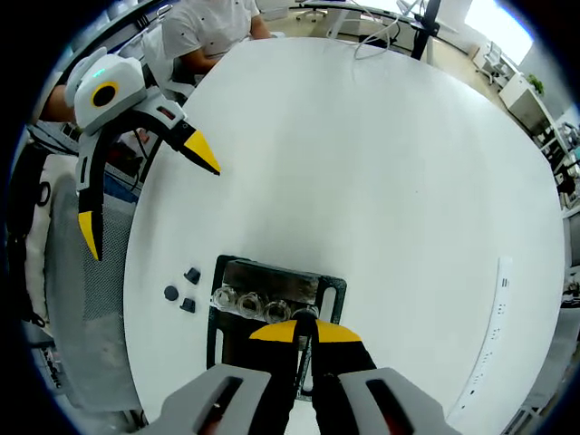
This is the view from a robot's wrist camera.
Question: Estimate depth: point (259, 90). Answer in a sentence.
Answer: Seen from the camera, point (259, 90) lies at a depth of 24.7 cm.

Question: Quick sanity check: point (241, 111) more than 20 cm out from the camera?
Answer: Yes

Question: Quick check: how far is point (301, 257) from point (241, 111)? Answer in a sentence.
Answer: Point (301, 257) and point (241, 111) are 22.7 cm apart.

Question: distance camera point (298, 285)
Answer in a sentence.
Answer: Seen from the camera, point (298, 285) lies at a depth of 14.7 cm.

